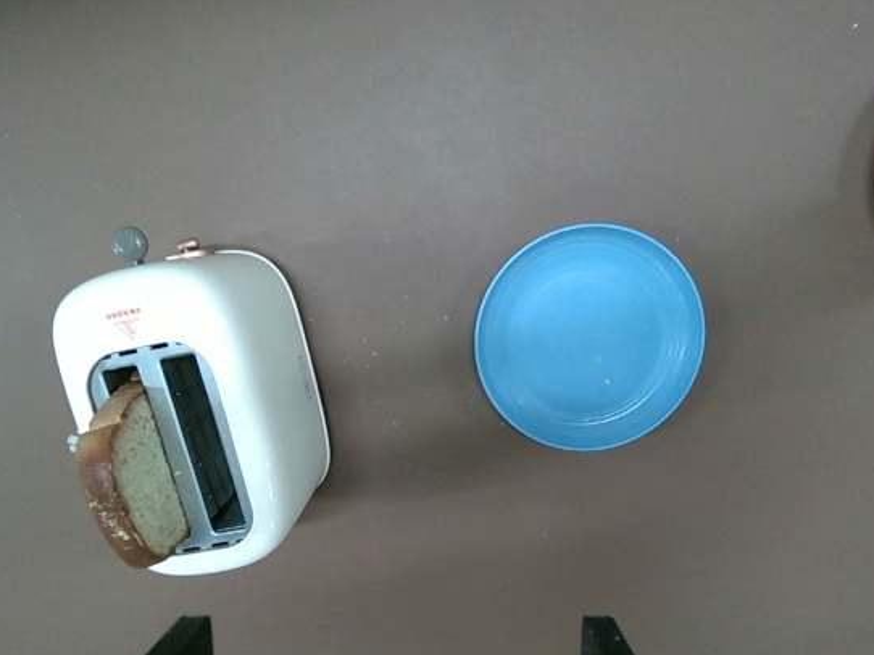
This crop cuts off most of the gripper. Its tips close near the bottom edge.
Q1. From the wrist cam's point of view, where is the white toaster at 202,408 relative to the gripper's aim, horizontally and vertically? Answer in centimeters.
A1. Roughly 16.5 cm left and 2.4 cm up.

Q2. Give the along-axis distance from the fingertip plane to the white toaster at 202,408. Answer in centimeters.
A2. The white toaster at 202,408: 29.9 cm.

